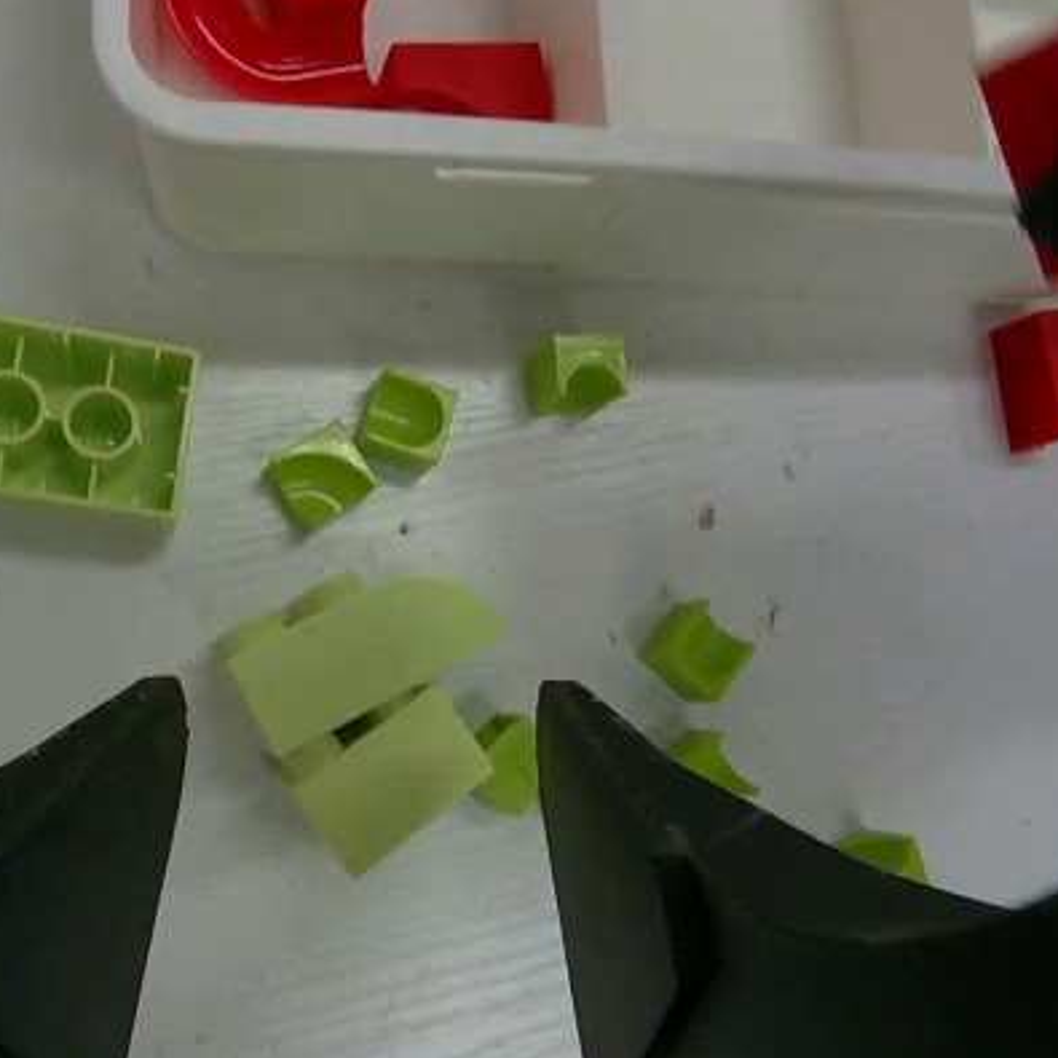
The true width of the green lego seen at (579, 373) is twenty-one millimetres.
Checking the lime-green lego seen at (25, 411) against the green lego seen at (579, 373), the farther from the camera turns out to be the green lego.
